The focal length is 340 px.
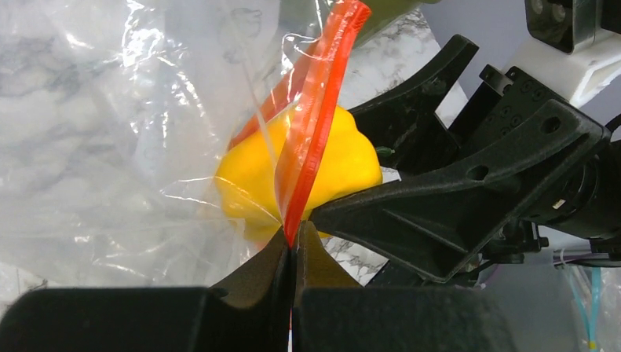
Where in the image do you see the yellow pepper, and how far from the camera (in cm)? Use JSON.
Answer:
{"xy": [345, 166], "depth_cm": 16.6}

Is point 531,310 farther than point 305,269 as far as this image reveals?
Yes

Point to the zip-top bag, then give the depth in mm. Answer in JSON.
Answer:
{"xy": [95, 126], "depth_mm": 328}

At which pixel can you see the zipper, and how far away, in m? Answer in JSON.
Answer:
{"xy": [318, 102], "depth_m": 0.112}

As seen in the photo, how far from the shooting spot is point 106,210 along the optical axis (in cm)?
31.6

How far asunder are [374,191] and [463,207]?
0.047 m

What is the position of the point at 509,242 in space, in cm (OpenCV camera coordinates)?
(25.7, 8.6, 43.3)

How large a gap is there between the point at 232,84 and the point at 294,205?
33.6 centimetres

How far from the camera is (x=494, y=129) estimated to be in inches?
7.16

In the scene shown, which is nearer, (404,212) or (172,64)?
(404,212)

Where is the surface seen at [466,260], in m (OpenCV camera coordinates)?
(0.079, 0.043, 0.169)

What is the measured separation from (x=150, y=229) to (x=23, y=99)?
159mm

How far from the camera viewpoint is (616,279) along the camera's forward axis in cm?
68.8

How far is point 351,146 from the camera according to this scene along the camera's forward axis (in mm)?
168

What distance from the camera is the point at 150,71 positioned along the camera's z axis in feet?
1.203

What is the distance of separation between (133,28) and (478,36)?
597 millimetres

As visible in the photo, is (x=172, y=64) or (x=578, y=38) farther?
(x=172, y=64)

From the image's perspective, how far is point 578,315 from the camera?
0.701m

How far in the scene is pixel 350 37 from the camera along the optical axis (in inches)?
4.48

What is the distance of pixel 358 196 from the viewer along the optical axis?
0.164 metres
